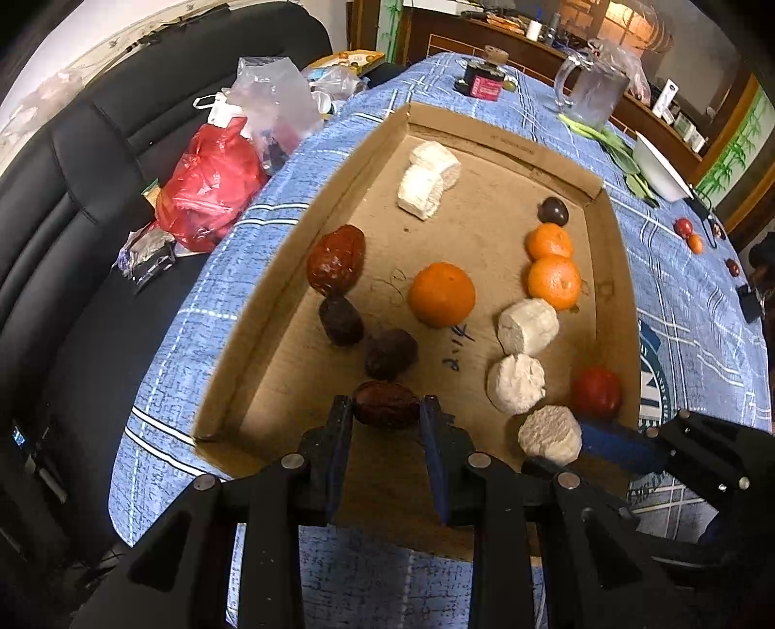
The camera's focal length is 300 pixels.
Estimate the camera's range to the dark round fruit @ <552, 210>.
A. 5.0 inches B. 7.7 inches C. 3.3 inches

B

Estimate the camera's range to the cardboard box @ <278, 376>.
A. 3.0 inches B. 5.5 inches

B

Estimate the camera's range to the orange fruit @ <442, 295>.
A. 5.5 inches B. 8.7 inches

A

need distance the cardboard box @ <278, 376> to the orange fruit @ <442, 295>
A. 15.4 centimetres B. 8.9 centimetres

B

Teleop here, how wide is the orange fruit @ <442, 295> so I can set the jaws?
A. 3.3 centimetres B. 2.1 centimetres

A

